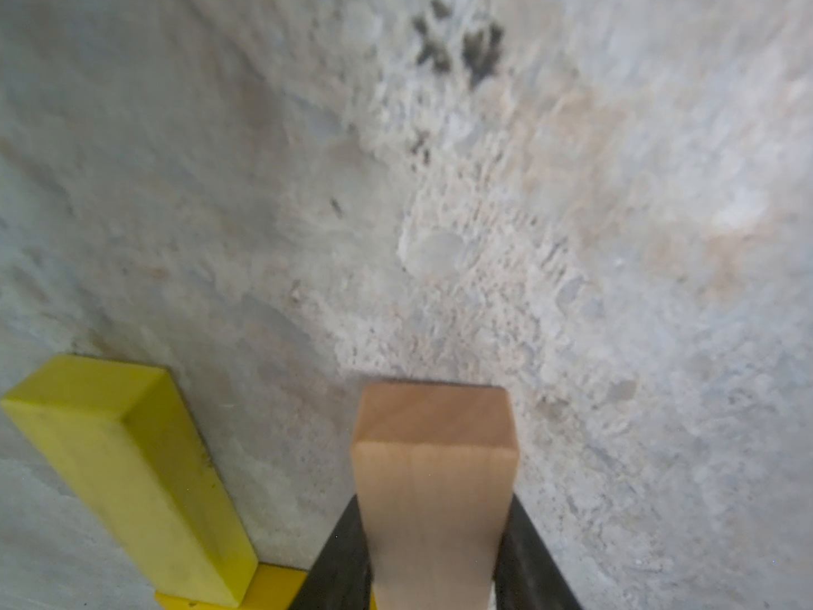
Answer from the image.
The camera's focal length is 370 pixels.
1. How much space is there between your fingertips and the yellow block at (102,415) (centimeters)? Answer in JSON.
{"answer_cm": 7.4}
